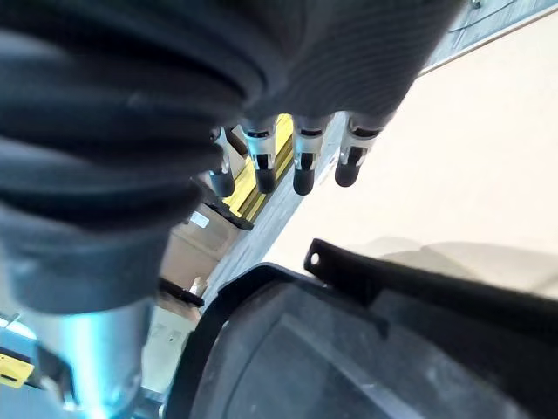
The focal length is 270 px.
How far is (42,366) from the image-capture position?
9.9cm

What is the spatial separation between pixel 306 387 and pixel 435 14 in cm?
15.8

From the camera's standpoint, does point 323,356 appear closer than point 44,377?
No

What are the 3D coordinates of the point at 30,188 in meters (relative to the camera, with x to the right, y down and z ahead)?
(-0.046, -0.007, 0.053)

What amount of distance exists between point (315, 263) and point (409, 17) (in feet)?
0.507

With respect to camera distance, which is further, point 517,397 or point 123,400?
point 123,400

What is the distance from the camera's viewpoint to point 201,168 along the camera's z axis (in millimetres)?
69

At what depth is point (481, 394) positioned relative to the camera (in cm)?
10.3

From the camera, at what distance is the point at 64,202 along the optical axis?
0.057 metres

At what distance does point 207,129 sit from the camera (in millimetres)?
65

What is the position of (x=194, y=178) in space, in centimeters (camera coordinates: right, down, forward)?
(-1.9, -1.2, 7.2)

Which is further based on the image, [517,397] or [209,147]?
[517,397]

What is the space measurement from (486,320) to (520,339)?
0.013 metres

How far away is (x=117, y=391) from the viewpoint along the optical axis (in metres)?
0.110

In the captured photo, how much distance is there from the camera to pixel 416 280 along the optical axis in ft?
0.433

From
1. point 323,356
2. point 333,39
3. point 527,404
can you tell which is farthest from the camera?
point 323,356

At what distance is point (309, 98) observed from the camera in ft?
0.280

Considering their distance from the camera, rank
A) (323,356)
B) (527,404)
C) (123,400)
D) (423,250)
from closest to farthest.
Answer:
(527,404), (123,400), (323,356), (423,250)

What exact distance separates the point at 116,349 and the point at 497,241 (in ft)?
0.616

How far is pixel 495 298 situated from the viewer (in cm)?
11.4

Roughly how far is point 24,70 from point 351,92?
0.078 m

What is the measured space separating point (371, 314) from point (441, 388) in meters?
0.038

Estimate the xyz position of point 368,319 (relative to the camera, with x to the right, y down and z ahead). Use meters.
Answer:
(0.050, 0.047, 0.136)
